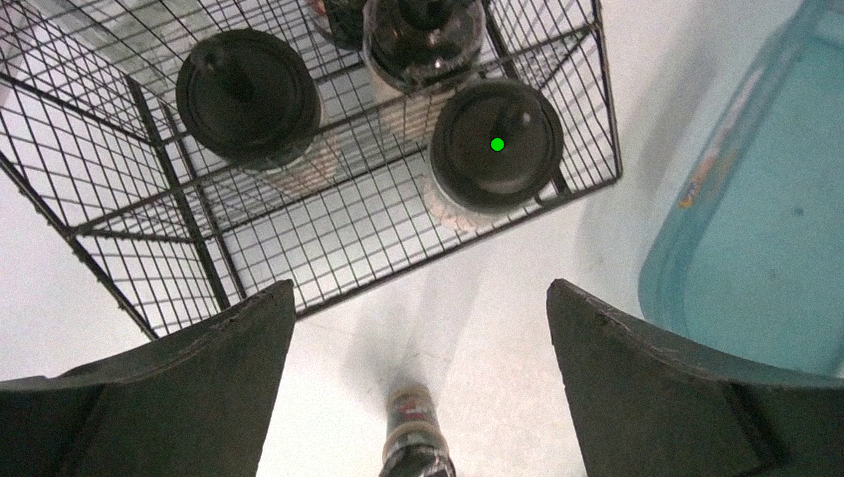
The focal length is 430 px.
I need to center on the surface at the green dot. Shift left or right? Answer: Right
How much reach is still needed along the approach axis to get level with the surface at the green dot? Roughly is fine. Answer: 75 mm
